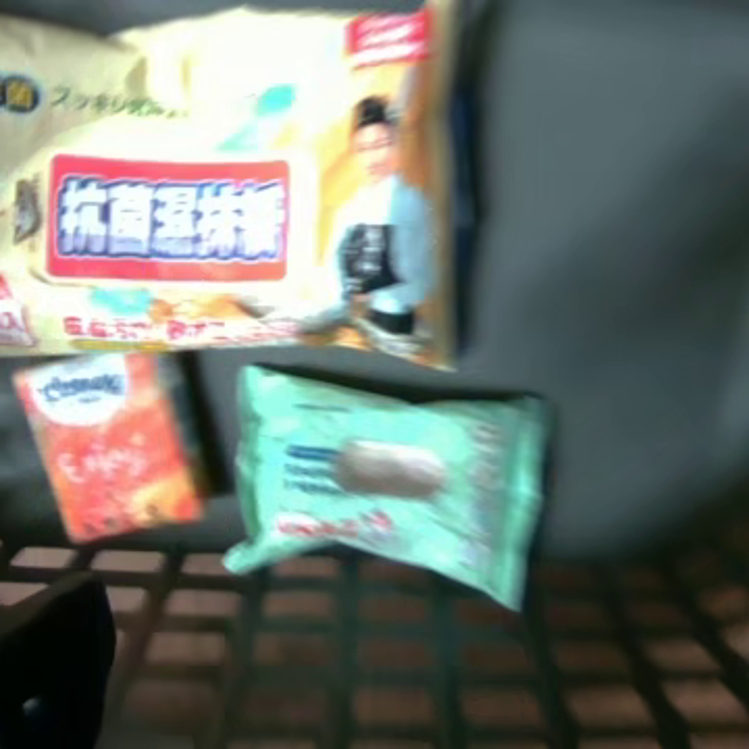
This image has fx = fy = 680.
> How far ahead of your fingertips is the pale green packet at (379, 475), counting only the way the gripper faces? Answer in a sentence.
Along the gripper's pointing direction, the pale green packet at (379, 475) lies ahead of the fingertips by 144 millimetres.
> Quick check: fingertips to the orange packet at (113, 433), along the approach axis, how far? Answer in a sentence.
For the fingertips to be even with the orange packet at (113, 433), the arm must advance 150 millimetres.
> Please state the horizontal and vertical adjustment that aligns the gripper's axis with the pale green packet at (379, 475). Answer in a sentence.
To center the pale green packet at (379, 475) on the tool axis, the gripper moves 18 millimetres to the left and 76 millimetres down.
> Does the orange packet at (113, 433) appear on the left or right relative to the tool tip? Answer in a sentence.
With respect to the fingers, the orange packet at (113, 433) is located on the left.
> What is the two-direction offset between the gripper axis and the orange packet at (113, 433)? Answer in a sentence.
In the tool frame, pointing the fingers straight at the orange packet at (113, 433) calls for a shift of 120 millimetres to the left and 61 millimetres down.
